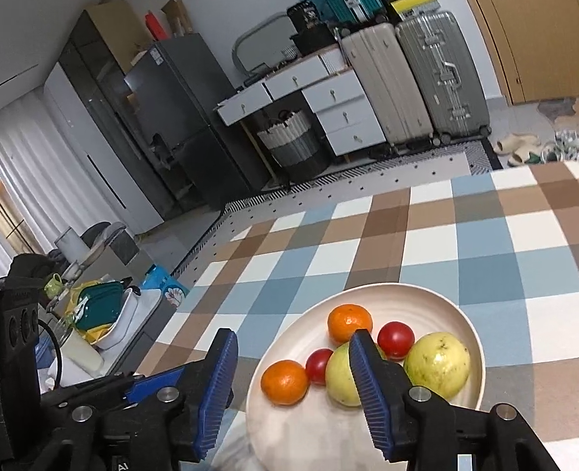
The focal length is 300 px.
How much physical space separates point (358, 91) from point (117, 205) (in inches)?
118.17

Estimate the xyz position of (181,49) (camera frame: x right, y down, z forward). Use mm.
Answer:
(-809, -1416, 1862)

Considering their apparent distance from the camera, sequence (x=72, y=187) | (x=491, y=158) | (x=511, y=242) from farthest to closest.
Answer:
(x=72, y=187)
(x=491, y=158)
(x=511, y=242)

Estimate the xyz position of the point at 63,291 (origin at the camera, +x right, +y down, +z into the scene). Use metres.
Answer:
(-1.126, 0.245, 1.170)

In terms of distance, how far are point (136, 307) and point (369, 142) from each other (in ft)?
5.072

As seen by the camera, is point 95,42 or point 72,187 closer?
point 95,42

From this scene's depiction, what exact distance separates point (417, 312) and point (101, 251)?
1.464m

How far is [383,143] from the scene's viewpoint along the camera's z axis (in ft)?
5.723

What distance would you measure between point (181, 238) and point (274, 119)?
128.1cm

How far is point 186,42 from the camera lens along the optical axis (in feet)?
6.241

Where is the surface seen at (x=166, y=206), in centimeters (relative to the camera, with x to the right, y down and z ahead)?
(-128.8, -31.7, 298.1)

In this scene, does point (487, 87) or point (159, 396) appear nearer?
point (159, 396)

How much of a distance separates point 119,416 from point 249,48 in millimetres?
2455

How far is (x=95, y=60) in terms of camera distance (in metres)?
2.010

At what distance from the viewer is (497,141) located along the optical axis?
3.959 ft

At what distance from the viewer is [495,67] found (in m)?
1.451

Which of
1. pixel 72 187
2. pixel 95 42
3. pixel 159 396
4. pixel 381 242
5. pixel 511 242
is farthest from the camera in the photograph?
pixel 72 187

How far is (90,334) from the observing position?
67.6cm

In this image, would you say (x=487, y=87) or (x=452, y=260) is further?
(x=487, y=87)

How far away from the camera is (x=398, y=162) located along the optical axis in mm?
1595

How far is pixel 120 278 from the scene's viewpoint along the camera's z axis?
1.322m

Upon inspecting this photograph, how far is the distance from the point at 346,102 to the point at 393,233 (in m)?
1.490

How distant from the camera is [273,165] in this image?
2.265 metres
